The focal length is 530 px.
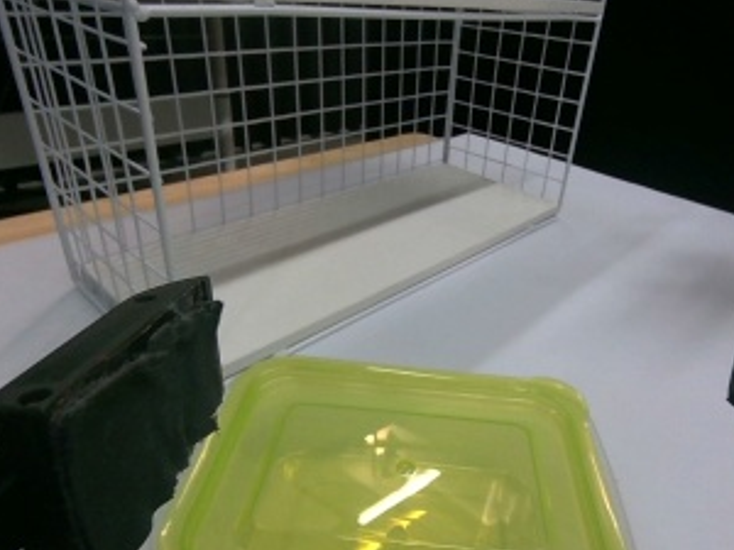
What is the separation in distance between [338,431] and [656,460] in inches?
6.53

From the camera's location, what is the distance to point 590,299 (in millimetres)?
395

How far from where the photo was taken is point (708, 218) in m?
0.549

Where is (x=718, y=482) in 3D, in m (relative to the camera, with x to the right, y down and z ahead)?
(0.177, 0.105, 0.247)

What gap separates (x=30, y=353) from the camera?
1.070 ft

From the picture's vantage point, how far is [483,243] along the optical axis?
0.444 meters

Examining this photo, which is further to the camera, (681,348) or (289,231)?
(289,231)

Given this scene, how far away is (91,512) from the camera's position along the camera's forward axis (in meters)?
0.064

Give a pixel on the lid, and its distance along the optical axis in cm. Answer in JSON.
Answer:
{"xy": [397, 485], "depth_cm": 23.0}

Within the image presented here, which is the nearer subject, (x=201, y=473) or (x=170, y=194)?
(x=201, y=473)

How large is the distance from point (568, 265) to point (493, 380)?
236mm

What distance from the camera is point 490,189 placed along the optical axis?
550 millimetres

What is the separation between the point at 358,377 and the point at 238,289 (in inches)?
5.72

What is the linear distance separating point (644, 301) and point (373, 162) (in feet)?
1.198

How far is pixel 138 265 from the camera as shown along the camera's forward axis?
38.6 cm

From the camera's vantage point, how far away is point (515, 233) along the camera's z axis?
1.570ft

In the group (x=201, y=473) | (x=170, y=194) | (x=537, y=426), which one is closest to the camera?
(x=201, y=473)

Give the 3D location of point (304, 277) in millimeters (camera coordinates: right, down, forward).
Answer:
(-43, 2, 383)
